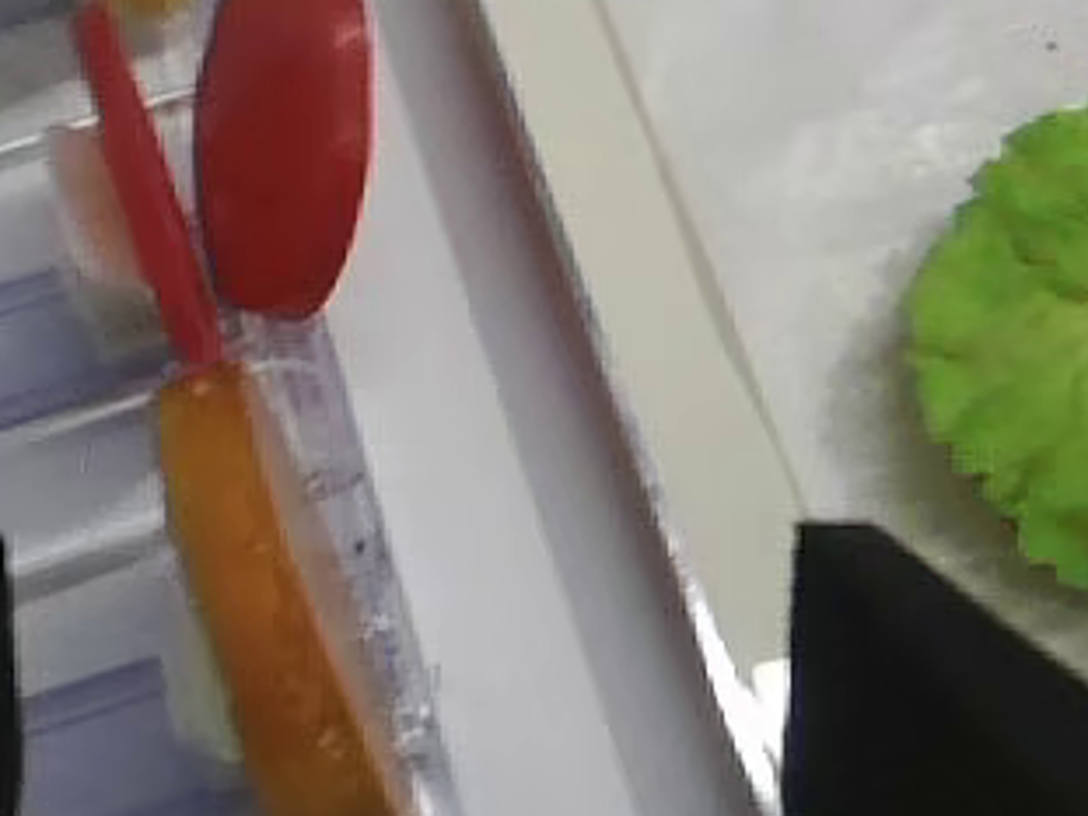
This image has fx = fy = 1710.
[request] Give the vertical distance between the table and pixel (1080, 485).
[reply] about 25 mm
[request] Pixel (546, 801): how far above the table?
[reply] about 0 mm
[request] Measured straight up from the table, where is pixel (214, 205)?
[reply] about 32 mm
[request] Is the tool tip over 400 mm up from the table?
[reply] no
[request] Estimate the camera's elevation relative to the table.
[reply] about 358 mm
